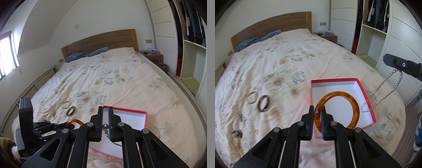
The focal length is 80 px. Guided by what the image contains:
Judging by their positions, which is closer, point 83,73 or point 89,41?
point 83,73

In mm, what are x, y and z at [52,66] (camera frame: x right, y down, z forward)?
(-1549, -643, 1916)

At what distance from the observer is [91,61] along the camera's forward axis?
121.2cm

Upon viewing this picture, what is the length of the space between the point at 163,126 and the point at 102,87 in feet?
1.51

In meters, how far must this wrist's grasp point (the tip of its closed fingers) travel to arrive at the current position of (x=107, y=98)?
0.33

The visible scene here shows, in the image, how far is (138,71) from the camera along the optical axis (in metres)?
0.66

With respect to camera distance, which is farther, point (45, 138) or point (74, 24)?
point (74, 24)

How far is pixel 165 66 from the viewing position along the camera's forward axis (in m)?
1.23

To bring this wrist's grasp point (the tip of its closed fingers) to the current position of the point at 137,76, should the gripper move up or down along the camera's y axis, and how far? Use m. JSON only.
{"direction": "up", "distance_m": 0.131}

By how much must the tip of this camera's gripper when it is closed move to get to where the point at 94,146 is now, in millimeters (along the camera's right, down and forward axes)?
(-45, 198, 126)

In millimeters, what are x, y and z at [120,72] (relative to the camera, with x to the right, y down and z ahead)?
(136, -141, 713)

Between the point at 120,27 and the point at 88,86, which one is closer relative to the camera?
the point at 88,86

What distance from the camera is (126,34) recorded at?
142.5cm

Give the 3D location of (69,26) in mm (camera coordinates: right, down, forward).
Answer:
(-888, -1538, 1379)

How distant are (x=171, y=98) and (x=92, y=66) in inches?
37.09

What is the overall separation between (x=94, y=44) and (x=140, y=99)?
168.4 centimetres

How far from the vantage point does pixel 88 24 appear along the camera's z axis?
1.37m

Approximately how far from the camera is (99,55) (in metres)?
1.33

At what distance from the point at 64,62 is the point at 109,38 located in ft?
4.63

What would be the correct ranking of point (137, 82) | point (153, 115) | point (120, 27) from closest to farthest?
point (153, 115) < point (137, 82) < point (120, 27)

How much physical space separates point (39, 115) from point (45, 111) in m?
0.08

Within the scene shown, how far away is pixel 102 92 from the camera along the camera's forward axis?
20.71 inches

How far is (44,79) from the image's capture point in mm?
1607

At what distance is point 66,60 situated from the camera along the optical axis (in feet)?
4.91

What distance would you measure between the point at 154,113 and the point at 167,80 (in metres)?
0.43

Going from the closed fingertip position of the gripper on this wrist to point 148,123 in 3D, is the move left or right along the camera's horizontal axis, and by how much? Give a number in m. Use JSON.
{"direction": "right", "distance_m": 0.179}

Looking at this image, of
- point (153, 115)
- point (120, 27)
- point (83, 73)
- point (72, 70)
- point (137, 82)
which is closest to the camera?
point (153, 115)
